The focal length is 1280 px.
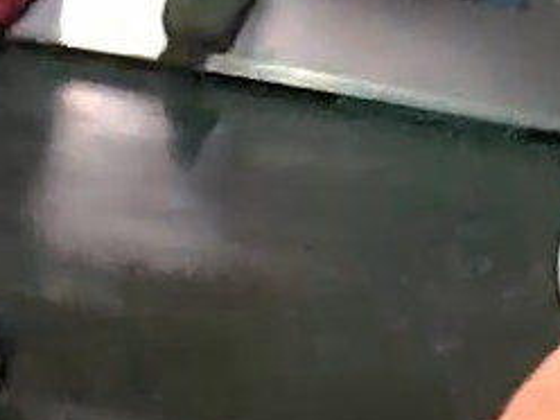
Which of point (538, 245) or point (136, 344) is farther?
point (538, 245)

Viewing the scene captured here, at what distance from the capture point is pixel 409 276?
989 millimetres

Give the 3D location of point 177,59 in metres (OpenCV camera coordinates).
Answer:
(-0.094, -0.137, 1.163)

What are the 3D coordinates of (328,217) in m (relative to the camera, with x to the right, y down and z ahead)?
(0.039, 0.006, 1.030)

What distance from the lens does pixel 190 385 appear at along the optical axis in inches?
34.71

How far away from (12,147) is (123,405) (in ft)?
1.294

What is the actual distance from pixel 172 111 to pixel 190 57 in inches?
2.62

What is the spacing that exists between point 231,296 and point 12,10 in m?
0.437

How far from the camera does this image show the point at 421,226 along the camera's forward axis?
3.339 feet

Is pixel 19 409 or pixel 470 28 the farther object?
pixel 470 28

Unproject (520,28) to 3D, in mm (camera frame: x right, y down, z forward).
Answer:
(256, -193, 1352)

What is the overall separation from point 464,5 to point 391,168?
0.351 meters

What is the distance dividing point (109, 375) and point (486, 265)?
31.2 cm

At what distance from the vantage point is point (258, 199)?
40.71 inches

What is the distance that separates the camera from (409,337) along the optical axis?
94.5 cm

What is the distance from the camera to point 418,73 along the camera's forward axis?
53.19 inches

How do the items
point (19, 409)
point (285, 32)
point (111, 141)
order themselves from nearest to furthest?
point (19, 409) < point (111, 141) < point (285, 32)

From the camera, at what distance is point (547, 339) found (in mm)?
950

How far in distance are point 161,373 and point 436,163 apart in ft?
1.047

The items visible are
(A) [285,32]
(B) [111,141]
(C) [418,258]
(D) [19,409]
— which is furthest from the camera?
(A) [285,32]

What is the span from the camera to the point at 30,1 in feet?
4.063

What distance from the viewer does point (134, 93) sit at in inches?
44.98
